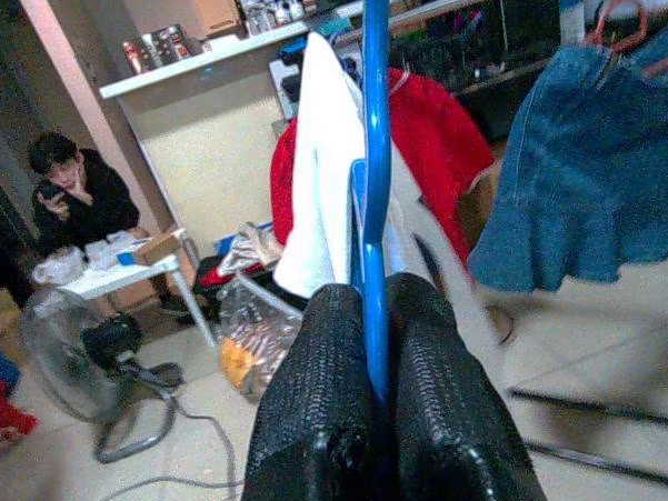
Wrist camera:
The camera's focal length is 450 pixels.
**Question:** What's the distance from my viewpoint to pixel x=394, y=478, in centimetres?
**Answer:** about 6.4 centimetres

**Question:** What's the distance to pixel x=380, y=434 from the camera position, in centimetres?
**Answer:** about 6.6 centimetres

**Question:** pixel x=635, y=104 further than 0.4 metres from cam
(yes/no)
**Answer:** yes

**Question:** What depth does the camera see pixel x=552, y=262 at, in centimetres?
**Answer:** about 66.4 centimetres

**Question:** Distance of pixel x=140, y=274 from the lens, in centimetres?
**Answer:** about 143.1 centimetres

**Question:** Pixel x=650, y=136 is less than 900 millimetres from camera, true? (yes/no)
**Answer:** yes

